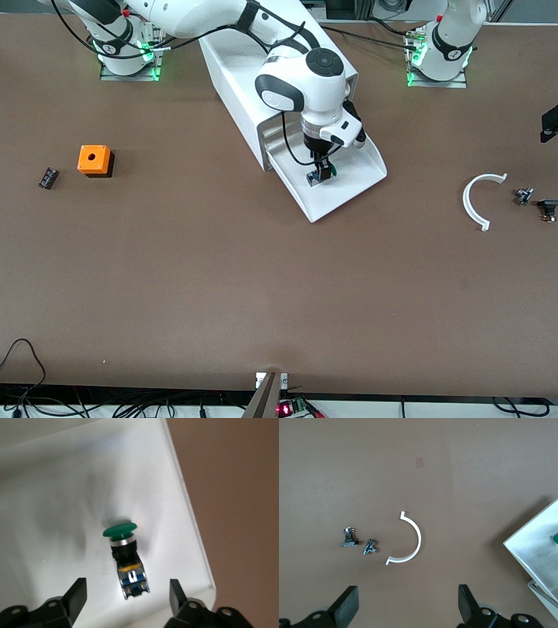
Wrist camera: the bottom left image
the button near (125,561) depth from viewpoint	21 centimetres
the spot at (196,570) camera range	26 centimetres
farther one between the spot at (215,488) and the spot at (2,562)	The spot at (215,488)
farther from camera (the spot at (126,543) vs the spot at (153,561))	The spot at (153,561)
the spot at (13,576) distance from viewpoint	20 centimetres
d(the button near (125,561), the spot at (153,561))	5 centimetres
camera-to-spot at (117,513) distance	22 centimetres
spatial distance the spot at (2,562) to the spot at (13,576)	2 centimetres
